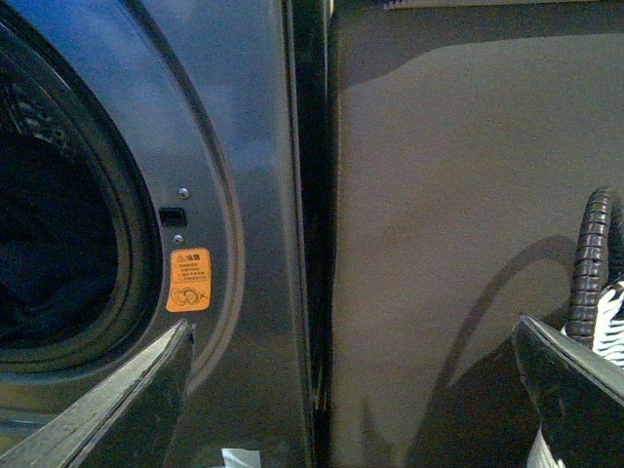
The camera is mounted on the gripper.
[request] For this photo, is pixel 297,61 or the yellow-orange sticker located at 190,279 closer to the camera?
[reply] Pixel 297,61
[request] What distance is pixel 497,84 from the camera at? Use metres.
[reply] 0.231 m
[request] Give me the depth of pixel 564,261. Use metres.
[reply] 0.281 m
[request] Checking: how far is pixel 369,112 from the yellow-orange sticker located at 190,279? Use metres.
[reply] 0.182 m
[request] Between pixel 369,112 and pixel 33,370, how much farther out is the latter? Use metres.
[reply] 0.152 m
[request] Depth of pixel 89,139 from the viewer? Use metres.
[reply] 0.257 m
